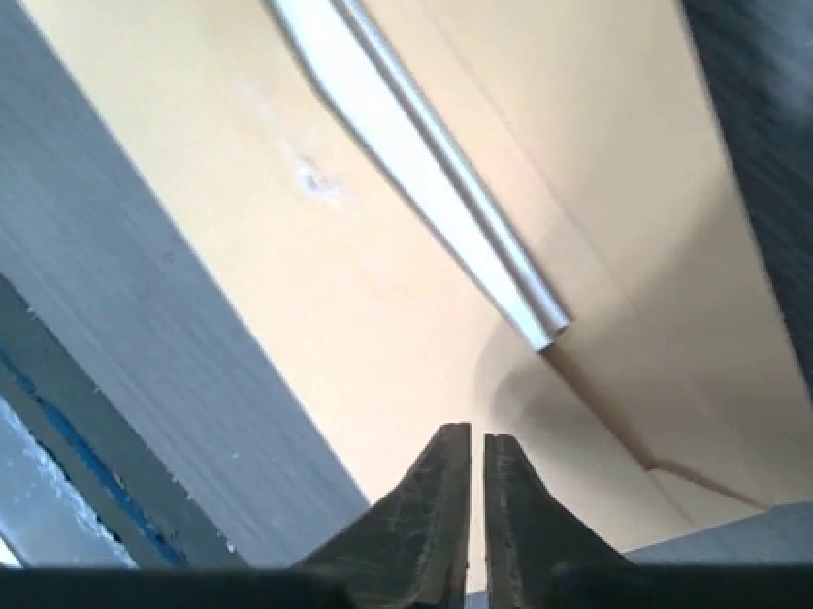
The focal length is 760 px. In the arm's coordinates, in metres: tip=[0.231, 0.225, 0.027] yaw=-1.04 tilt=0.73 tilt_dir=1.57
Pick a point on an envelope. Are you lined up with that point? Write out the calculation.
Envelope: at (530, 10)
Going straight down, the gripper lands at: (515, 418)
Offset right in the picture ≈ 0.002 m
Offset up in the picture ≈ 0.079 m
Picture right, in the arm's axes = (cos(yaw), sin(yaw)) = (cos(-1.04), sin(-1.04)) = (0.506, -0.862)
Picture up, in the arm's axes = (-sin(yaw), cos(yaw)) = (0.862, 0.506)
Move = offset right × picture right + offset up × picture up = 0.002 × (0.506, -0.862) + 0.079 × (0.862, 0.506) = (0.069, 0.038) m
Target = tip + move = (0.231, 0.225) + (0.069, 0.038) = (0.300, 0.263) m
Length of the move = √(0.069² + 0.038²) = 0.079 m
Lined up (within 0.02 m)? 0.079 ≥ 0.02, so no
